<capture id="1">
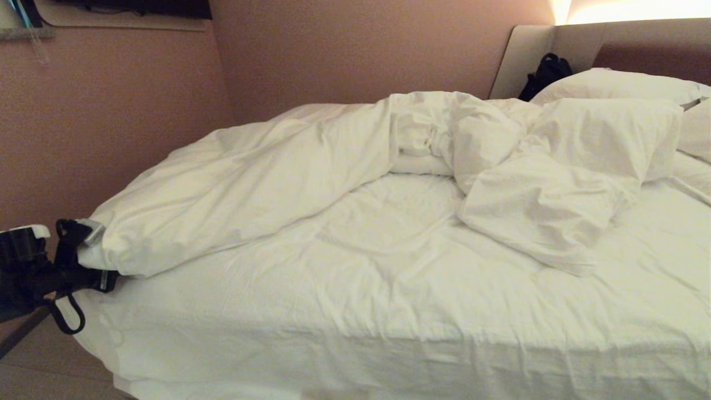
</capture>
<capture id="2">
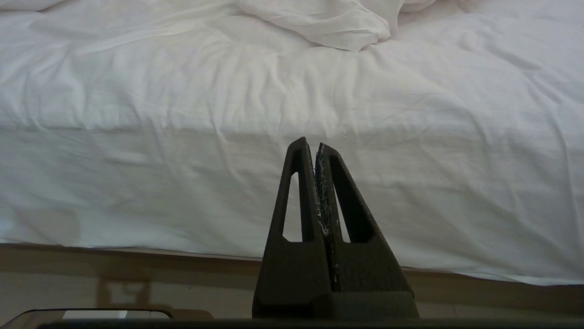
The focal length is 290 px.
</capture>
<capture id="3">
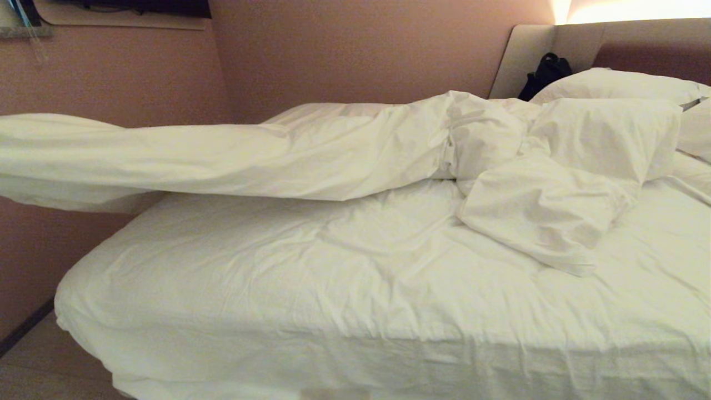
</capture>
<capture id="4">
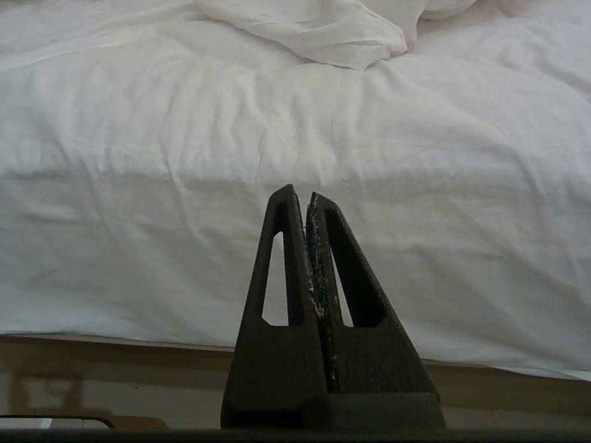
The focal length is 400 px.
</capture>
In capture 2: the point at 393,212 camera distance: 35.5cm
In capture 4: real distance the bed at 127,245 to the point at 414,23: 36.0cm
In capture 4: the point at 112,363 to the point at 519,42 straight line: 80.3cm
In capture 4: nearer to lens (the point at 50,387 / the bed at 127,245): The bed at 127,245
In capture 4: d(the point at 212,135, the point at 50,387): 65.0cm
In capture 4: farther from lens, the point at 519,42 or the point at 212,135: The point at 519,42
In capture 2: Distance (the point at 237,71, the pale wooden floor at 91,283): 71.8cm
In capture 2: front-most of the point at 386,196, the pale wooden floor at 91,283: The point at 386,196
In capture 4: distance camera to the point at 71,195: 34.2cm
